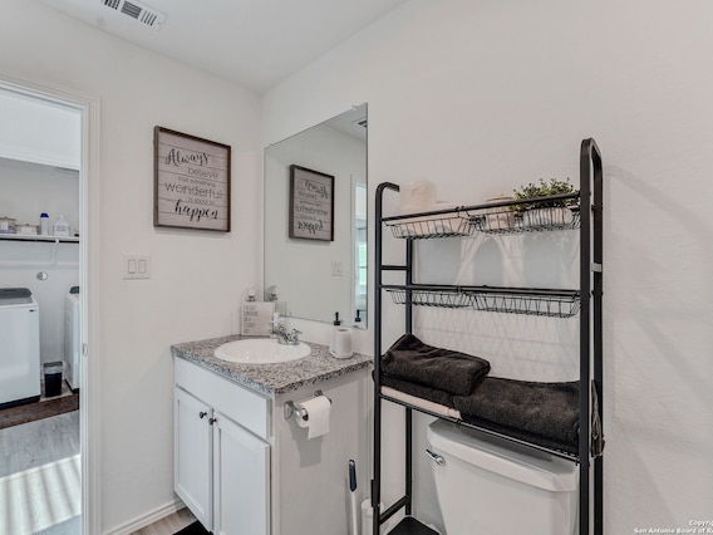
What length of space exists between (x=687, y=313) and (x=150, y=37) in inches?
91.2

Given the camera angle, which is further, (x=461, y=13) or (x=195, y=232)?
(x=195, y=232)

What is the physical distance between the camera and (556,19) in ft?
3.71

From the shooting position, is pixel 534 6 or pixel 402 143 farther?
pixel 402 143

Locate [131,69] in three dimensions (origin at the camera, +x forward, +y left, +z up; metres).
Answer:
(1.70, 1.12, 0.98)

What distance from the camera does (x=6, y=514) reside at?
175 cm

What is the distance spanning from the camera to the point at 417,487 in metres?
1.46

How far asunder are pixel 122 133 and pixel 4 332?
106 inches

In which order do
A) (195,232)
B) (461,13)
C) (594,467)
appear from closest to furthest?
(594,467), (461,13), (195,232)

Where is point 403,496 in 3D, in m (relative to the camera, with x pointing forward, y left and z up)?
(1.48, -0.19, -0.95)

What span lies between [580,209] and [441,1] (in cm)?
106

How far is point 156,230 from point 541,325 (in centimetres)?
178

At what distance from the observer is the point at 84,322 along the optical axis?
61.5 inches

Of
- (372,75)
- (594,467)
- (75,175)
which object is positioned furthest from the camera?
(75,175)

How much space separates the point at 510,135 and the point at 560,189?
0.32 m

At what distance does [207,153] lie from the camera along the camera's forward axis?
1951 millimetres

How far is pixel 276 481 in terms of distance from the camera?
1.25 m

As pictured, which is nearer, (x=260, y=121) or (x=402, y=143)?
(x=402, y=143)

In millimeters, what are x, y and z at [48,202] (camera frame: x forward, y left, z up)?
(3617, 3291, 688)

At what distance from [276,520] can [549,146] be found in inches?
61.5

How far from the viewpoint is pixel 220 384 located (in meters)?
1.48

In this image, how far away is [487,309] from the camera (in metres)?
1.15

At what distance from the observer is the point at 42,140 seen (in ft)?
9.82
